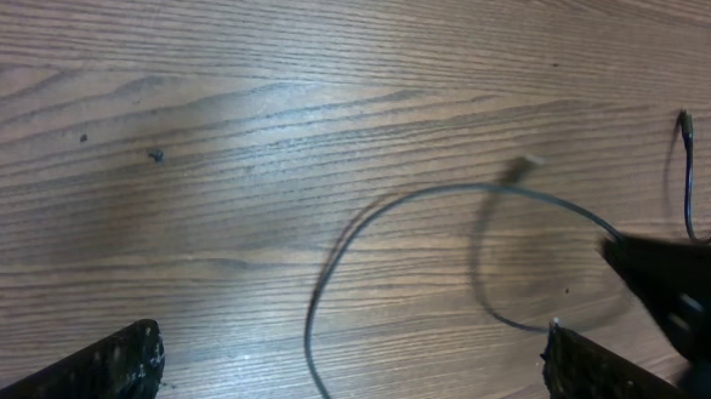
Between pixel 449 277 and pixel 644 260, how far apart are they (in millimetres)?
146

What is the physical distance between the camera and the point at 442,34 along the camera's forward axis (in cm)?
31.8

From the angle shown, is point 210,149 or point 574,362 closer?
point 574,362

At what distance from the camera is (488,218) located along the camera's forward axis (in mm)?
352

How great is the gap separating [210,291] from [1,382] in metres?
0.136

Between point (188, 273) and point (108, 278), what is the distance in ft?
0.164

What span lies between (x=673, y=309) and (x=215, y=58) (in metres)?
0.333

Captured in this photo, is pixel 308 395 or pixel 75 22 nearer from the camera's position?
pixel 75 22

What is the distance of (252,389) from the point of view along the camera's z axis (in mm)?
305

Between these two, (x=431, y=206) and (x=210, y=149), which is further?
(x=431, y=206)

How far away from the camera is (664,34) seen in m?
0.391

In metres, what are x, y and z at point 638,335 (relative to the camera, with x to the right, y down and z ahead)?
(0.320, 0.154, 0.434)

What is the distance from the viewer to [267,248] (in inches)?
11.60

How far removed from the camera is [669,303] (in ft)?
0.775

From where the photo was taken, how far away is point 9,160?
0.788ft

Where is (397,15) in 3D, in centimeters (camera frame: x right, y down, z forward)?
(3.2, -14.2, 30.4)

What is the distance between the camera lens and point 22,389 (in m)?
0.060

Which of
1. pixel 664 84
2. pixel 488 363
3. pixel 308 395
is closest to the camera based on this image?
pixel 308 395

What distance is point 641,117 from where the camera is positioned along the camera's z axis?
395 millimetres

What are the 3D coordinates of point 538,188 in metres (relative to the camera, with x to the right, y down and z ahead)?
(0.170, -0.010, 0.365)

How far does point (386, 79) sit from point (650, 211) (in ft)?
1.084

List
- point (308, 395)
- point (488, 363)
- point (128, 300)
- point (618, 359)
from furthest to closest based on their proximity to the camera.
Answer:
point (488, 363) > point (308, 395) > point (128, 300) > point (618, 359)

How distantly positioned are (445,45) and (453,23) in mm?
19
